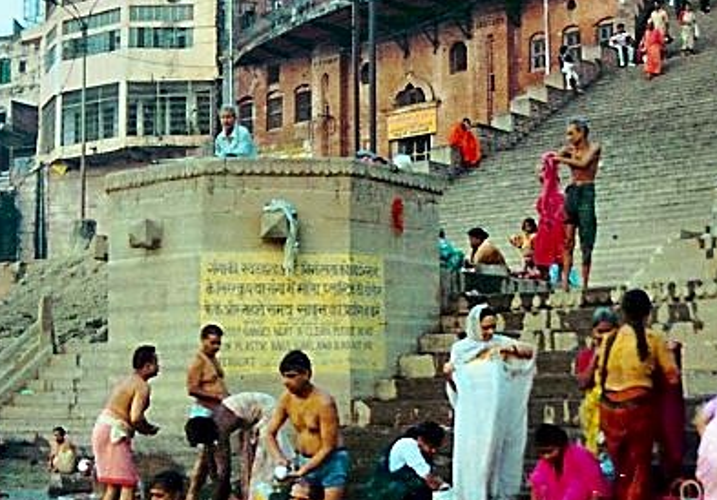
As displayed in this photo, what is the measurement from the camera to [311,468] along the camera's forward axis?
7.97 meters

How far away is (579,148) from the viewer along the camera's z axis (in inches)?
445

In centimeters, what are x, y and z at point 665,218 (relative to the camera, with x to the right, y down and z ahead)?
(456, -48, 1920)

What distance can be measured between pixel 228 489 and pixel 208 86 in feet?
141

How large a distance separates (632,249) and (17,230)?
35.4 metres

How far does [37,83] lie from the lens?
61.1 metres

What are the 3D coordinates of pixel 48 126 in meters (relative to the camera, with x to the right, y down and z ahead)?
(-12.59, -5.00, 54.21)

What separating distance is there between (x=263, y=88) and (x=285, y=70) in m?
1.43

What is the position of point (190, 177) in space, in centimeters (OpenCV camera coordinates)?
(-149, -64, 1178)

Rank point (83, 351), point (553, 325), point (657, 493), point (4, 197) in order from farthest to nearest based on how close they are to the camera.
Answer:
point (4, 197) > point (83, 351) > point (553, 325) > point (657, 493)

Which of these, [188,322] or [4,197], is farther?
[4,197]

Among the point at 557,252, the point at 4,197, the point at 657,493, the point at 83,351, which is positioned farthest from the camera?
the point at 4,197

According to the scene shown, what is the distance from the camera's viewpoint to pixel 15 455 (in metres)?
17.8

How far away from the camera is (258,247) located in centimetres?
1167

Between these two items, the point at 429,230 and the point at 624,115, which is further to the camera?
the point at 624,115

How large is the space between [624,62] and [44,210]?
2678 centimetres

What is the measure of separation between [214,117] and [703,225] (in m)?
34.9

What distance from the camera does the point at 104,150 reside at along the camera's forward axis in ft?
165

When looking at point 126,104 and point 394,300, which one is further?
point 126,104

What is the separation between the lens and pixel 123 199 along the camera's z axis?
489 inches

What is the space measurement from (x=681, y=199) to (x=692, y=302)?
9.38 metres

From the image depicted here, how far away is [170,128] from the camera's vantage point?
5068 cm

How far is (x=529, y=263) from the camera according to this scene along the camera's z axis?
52.6 feet
